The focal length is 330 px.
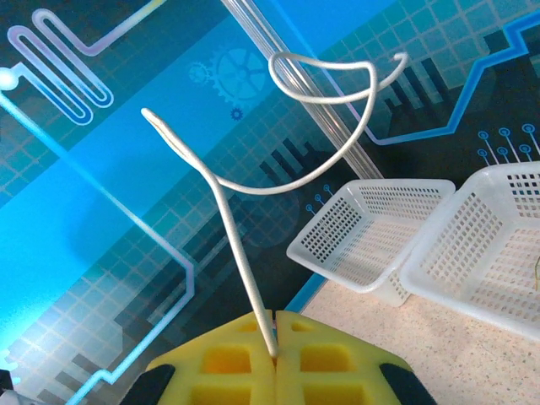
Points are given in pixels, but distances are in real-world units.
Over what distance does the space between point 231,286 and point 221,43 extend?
561mm

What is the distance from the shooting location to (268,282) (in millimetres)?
821

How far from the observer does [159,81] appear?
0.699m

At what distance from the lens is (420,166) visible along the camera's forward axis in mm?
768

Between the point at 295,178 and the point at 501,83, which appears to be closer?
the point at 501,83

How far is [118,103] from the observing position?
26.36 inches

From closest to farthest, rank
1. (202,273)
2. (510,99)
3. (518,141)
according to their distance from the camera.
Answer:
(510,99)
(518,141)
(202,273)

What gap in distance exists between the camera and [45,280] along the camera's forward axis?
25.09 inches

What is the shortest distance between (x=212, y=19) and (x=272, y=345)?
81.1cm

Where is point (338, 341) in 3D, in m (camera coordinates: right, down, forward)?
(0.015, 0.030, 0.073)

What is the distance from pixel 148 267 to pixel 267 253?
0.279m

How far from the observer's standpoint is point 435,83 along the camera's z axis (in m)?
0.578

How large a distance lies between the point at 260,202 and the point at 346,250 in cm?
24.8

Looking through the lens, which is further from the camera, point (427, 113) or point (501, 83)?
point (427, 113)

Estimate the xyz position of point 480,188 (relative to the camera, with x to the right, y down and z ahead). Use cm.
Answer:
(34.7, -2.9, 54.3)

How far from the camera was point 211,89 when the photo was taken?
74.2 centimetres

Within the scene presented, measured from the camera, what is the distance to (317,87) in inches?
31.71
